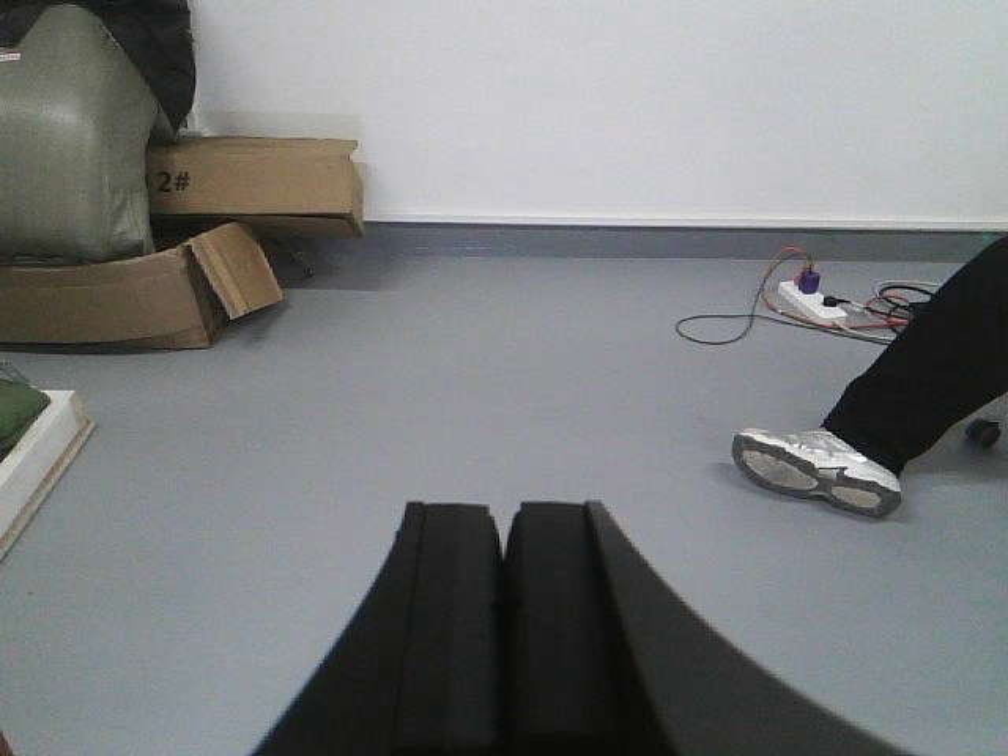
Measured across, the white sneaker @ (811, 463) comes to 12.1 centimetres.
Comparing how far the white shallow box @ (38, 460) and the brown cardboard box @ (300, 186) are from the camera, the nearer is the white shallow box.
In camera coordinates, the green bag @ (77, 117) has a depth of 166.2 centimetres.
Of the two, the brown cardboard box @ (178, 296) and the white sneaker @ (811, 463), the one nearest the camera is the white sneaker.
